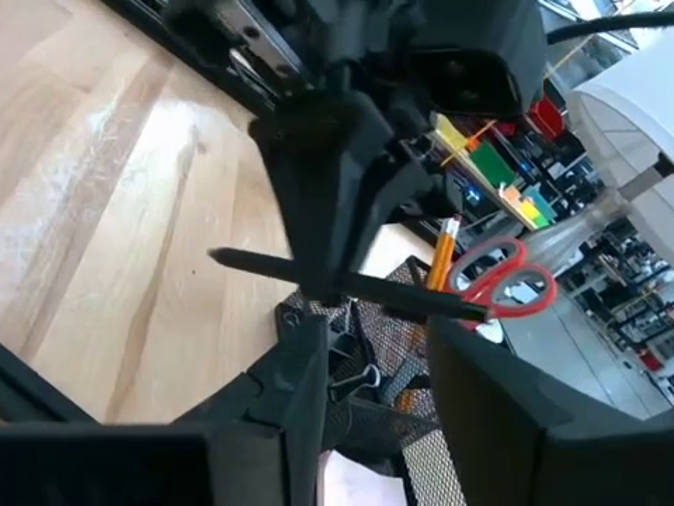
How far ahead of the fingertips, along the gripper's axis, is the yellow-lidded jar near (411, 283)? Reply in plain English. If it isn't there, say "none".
none
